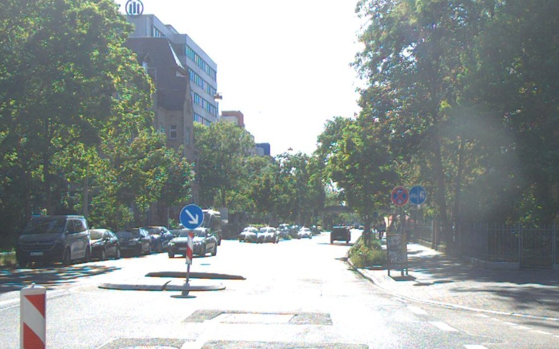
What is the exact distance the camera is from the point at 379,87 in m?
43.0

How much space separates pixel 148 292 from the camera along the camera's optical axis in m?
19.4

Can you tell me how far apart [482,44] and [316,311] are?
1738 cm

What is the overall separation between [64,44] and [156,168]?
68.9 feet

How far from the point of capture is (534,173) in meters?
27.9

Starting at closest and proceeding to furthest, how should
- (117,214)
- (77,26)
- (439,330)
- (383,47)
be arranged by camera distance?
(439,330) → (77,26) → (383,47) → (117,214)

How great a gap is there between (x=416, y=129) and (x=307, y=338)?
3330 cm

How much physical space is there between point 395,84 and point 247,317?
3131 cm

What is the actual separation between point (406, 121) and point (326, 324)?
33198 millimetres

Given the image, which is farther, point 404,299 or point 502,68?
point 502,68

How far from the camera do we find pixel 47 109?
34116mm

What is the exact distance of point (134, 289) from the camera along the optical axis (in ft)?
65.6

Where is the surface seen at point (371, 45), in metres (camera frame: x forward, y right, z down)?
(43.81, 4.72, -6.31)

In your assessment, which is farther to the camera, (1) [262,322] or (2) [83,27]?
(2) [83,27]

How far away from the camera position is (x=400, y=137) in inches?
1718

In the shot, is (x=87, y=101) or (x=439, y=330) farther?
(x=87, y=101)

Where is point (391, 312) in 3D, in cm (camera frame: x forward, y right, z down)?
(1529, 202, 239)

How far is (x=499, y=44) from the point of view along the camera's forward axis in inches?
1173

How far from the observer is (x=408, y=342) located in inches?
439

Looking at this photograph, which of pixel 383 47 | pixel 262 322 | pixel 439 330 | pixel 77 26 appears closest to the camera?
pixel 439 330

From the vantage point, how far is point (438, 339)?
11367 mm

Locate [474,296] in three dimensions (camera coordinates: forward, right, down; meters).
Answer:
(18.08, 4.20, 2.52)

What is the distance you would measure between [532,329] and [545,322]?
129 centimetres
